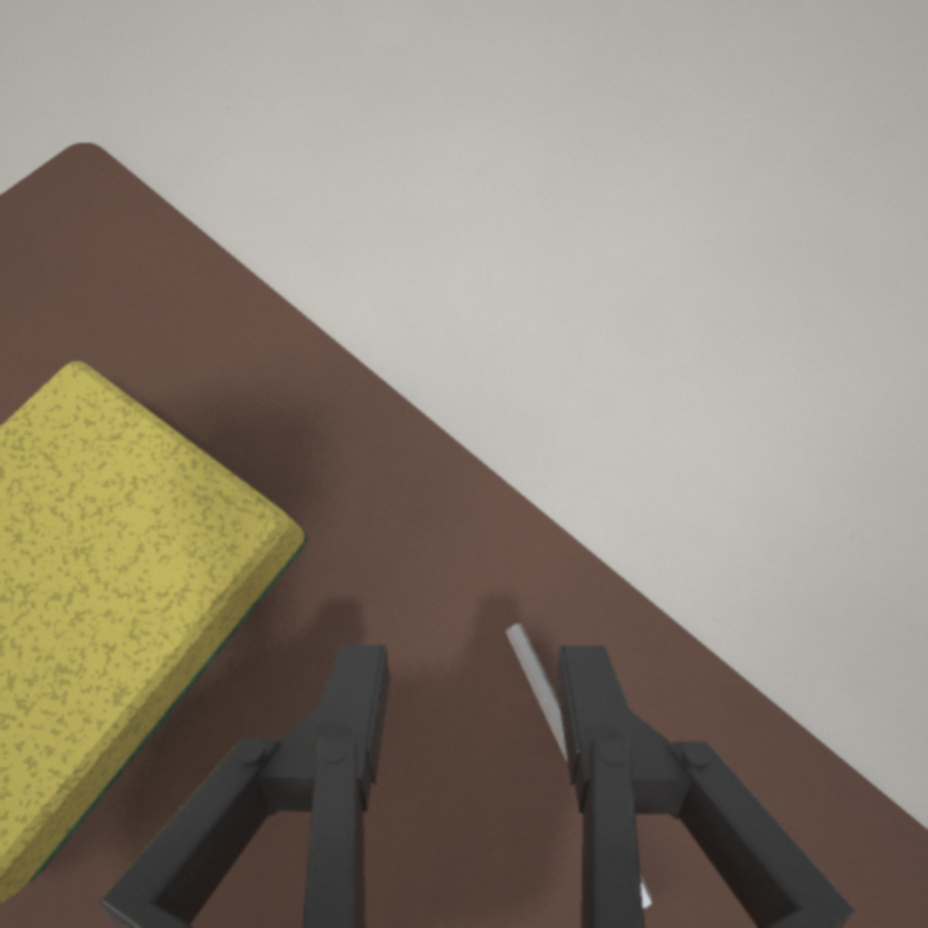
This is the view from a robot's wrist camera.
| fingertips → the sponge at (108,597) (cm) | 8.6 |
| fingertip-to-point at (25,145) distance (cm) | 23.0 |
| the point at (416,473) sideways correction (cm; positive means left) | 1.8 |
